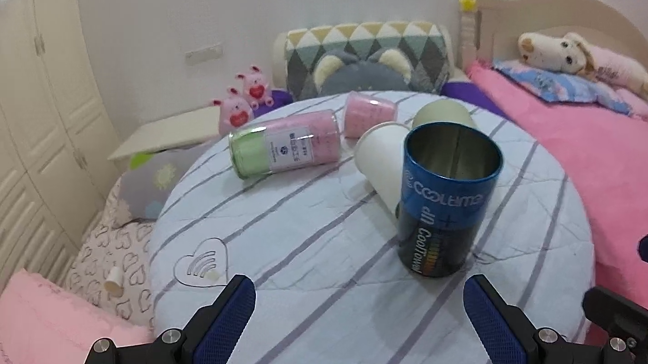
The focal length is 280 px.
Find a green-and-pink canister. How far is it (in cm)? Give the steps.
Location: (291, 142)
Edges: (280, 118), (289, 169)
Apparent size = √((289 - 280)² + (169 - 118)²) = 52 px
True size ≈ 6.3 cm
Distance = focal length × true size / apparent size = 280 × 6.3 / 52 = 33.9 cm
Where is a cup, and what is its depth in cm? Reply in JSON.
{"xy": [453, 164], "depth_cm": 20.3}
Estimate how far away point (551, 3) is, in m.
0.861
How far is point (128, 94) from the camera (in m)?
1.229
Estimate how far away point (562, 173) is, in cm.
30.4
